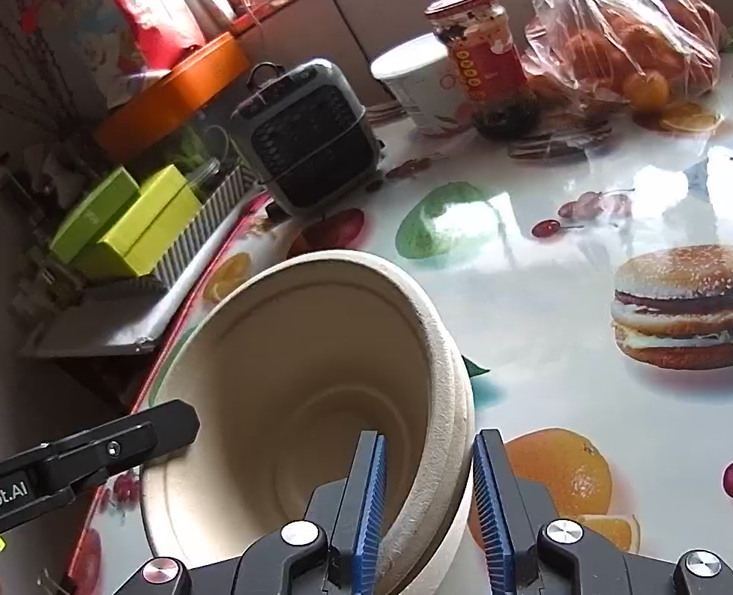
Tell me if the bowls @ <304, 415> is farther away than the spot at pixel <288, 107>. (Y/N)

N

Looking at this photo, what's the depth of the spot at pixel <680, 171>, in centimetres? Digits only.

25.6

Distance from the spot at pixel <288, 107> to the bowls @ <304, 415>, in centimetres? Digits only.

29.4

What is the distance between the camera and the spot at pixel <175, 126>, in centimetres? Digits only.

63.8

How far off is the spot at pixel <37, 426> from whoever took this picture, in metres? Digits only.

0.902

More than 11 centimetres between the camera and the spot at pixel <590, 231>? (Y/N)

Y

